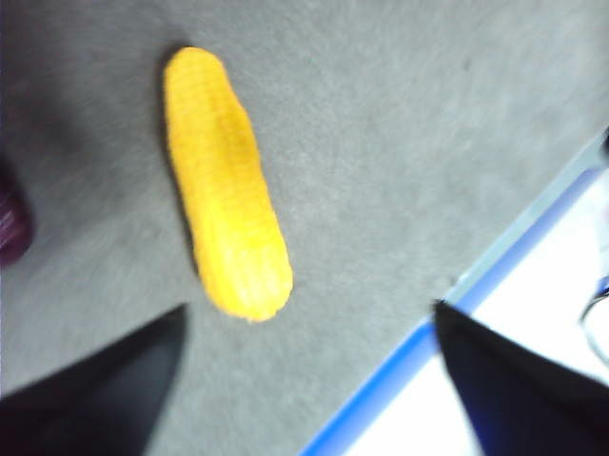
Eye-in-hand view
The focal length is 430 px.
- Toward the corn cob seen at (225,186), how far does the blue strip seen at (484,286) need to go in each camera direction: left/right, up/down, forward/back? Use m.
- left 0.175m / up 0.065m / back 0.134m
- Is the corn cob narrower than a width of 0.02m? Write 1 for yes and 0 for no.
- 0
